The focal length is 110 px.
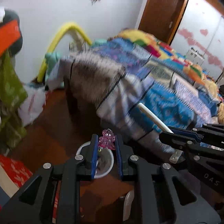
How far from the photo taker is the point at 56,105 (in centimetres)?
79.0

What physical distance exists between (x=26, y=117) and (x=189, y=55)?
8.074 ft

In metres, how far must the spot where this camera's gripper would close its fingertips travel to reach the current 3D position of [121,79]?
0.284

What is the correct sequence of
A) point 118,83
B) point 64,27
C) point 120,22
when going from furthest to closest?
point 120,22
point 64,27
point 118,83

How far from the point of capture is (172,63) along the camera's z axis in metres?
0.642

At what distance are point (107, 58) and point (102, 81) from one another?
12.0 cm

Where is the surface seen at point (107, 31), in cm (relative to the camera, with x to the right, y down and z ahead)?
(-6.1, -134.5, 138.6)

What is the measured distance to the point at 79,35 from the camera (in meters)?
0.968

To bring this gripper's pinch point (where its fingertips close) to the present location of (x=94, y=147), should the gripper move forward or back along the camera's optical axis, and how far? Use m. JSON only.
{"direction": "back", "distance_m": 0.039}

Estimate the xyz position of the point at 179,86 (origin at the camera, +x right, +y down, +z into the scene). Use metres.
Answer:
(0.372, -0.138, 0.485)

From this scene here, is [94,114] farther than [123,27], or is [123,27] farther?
[123,27]

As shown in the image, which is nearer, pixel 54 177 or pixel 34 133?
pixel 54 177

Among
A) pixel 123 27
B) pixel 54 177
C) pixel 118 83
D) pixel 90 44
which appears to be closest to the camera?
pixel 54 177

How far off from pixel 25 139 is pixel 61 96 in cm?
48.1

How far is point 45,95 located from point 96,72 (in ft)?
1.988

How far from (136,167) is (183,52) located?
2505 mm

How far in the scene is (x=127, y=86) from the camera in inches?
14.91

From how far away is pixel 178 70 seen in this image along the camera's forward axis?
2.041 ft

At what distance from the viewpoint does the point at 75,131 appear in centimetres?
71.3

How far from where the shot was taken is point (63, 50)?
0.939 m

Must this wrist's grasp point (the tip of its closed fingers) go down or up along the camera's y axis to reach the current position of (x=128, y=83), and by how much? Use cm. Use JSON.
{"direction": "up", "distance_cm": 13.7}

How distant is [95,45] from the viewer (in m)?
0.725

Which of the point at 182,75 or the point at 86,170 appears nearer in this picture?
the point at 86,170

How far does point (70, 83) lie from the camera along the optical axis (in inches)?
18.84

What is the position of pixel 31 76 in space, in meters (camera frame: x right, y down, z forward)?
(-0.763, -0.341, 0.754)

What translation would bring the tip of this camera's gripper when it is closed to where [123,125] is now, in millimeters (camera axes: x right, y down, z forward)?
(52, 20, 297)

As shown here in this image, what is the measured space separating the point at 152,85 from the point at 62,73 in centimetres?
41.1
